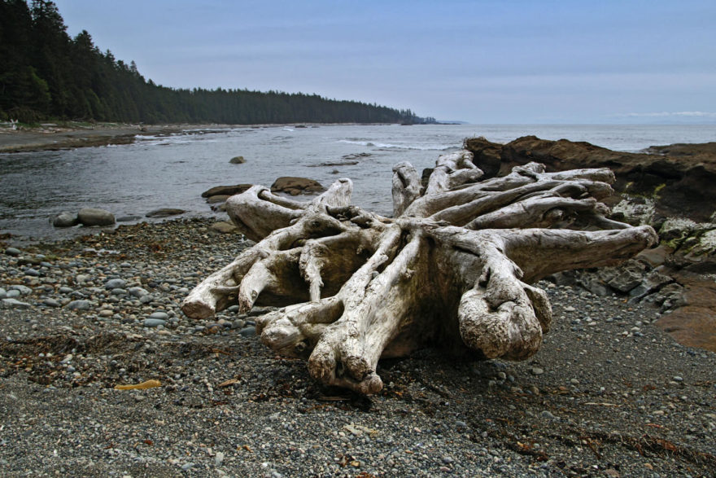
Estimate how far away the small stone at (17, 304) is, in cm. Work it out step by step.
Edge pixels: (1, 304), (31, 305)
Real span ~ 30.8 cm
Span in the image = sqrt((31 - 1)**2 + (305 - 304)**2) = 30 px
Focal length ~ 470 px
Distance = focal length * real span / span in the image = 470 * 30.8 / 30 = 482.5 cm
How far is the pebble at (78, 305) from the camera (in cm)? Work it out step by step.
Edge pixels: (66, 305), (91, 304)
Real span ~ 28.0 cm
Span in the image = sqrt((91 - 66)**2 + (305 - 304)**2) = 25 px
Distance = focal length * real span / span in the image = 470 * 28.0 / 25 = 526.4 cm
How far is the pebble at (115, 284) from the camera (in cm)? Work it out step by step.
Edge pixels: (104, 284), (126, 282)
Real span ~ 28.0 cm
Span in the image = sqrt((126 - 104)**2 + (284 - 282)**2) = 22 px
Distance = focal length * real span / span in the image = 470 * 28.0 / 22 = 598.2 cm
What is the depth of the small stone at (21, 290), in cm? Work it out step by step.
Edge pixels: (11, 285), (31, 293)
Real span ~ 25.0 cm
Span in the image = sqrt((31 - 11)**2 + (293 - 285)**2) = 22 px
Distance = focal length * real span / span in the image = 470 * 25.0 / 22 = 534.1 cm
